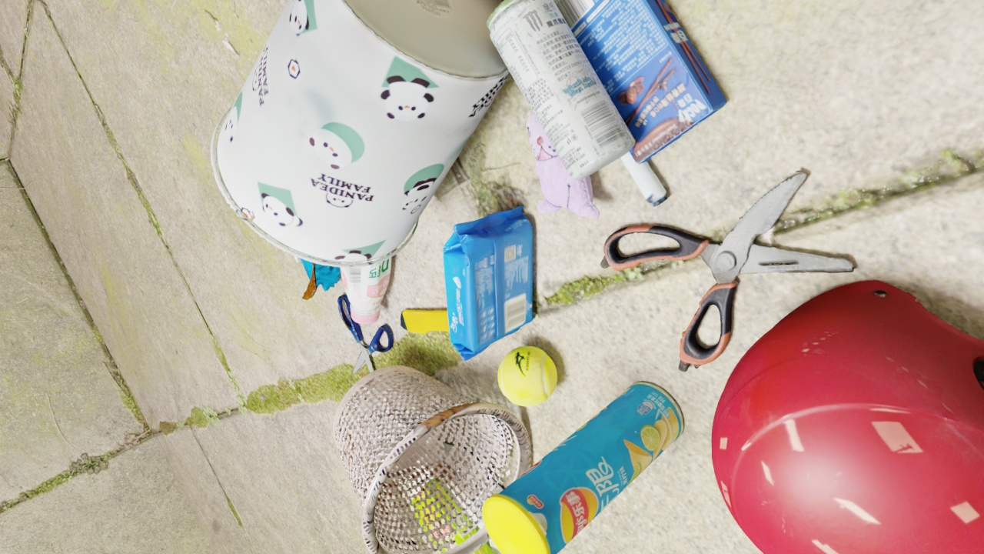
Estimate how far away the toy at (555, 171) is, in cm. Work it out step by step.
Edges: (532, 112), (547, 212)
Actual size across the line of sight ≈ 9.2 cm
Size in the image = √((547 − 532)² + (212 − 112)²) = 101 px
Focal length ≈ 710 px
Distance = focal length × actual size ÷ size in the image = 710 × 9.2 ÷ 101 = 64.7 cm
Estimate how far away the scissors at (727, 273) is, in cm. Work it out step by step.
Edges: (613, 269), (805, 170)
Actual size across the line of sight ≈ 18.0 cm
Size in the image = √((805 − 613)² + (269 − 170)²) = 216 px
Distance = focal length × actual size ÷ size in the image = 710 × 18.0 ÷ 216 = 59.2 cm
